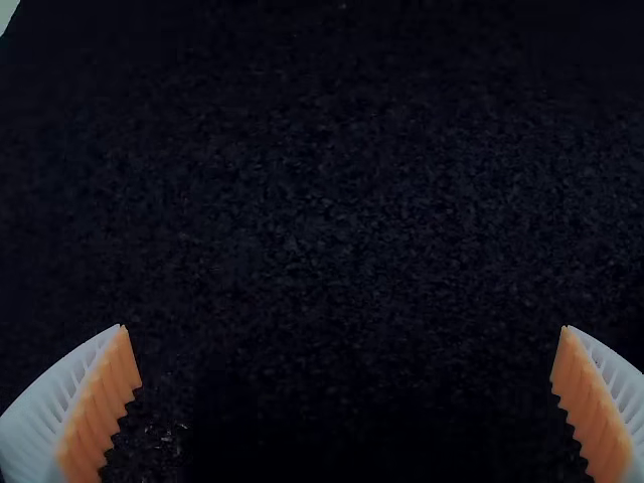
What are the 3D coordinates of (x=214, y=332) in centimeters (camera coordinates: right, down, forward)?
(-3.7, 2.2, 14.4)

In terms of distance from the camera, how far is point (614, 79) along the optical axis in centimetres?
17.4

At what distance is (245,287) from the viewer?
0.486 ft

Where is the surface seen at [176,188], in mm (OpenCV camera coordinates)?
(-52, -19, 156)

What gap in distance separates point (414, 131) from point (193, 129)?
68 millimetres

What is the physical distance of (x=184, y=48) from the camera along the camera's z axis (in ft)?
0.566

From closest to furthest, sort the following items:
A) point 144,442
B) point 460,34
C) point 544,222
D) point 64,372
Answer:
point 64,372 → point 144,442 → point 544,222 → point 460,34

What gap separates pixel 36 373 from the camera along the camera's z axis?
13.8 cm

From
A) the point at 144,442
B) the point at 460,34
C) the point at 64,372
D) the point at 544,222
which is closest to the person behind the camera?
the point at 64,372

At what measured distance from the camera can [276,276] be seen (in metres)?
0.149

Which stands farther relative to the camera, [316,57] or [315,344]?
[316,57]

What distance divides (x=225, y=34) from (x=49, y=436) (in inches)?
5.65

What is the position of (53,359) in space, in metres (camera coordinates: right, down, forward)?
(-0.088, 0.032, 0.140)

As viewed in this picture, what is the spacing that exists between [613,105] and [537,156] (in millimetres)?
42

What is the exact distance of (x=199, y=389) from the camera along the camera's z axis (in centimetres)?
13.9

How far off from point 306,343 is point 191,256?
4.1 centimetres

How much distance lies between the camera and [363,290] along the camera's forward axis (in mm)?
149

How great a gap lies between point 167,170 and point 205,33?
5.4cm

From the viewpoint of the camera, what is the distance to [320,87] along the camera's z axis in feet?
0.550

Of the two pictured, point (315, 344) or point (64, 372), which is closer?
point (64, 372)

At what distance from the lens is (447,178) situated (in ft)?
0.522

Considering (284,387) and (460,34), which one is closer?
(284,387)
